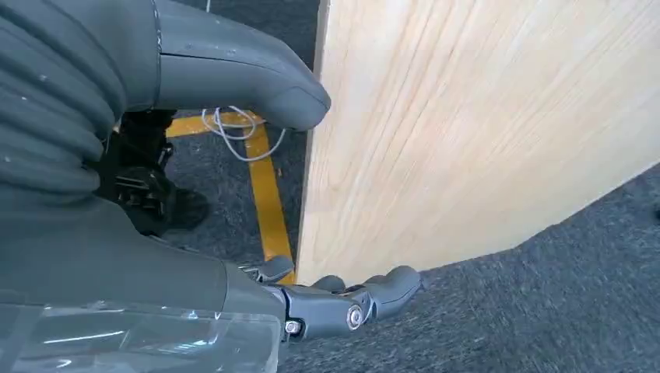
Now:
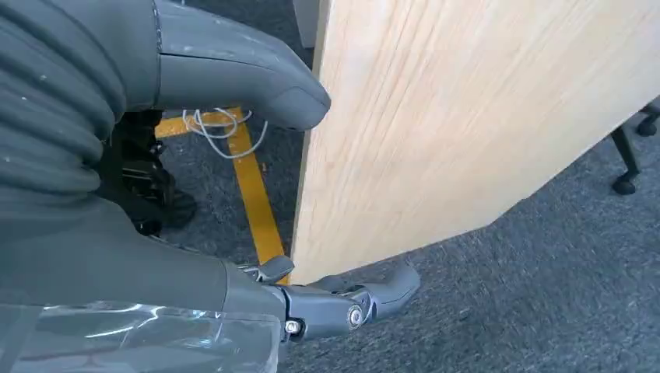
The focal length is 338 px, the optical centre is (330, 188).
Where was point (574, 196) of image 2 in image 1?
[612, 224]
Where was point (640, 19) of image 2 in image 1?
out of view
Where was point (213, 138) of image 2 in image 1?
[231, 139]
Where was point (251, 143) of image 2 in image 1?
[268, 146]
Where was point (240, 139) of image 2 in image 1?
[259, 141]
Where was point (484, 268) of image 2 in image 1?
[505, 295]
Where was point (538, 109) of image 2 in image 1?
[578, 135]
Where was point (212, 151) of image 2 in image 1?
[229, 152]
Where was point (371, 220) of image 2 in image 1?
[382, 241]
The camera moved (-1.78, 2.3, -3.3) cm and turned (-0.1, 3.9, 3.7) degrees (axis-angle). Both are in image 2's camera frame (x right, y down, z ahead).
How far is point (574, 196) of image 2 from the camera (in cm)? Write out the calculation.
Same point in image 1: (612, 224)
Lens distortion: small
Without the rotation = (612, 224) rotated by (0.1, -3.9, -3.7) degrees = (577, 205)
Shift in y = 205 − 196 = 9 px, too small to triangulate
Estimated depth ≈ 103.5 cm
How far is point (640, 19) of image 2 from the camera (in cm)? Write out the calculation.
Same point in image 1: out of view, so can't triangulate
Estimated depth ≈ 31.8 cm
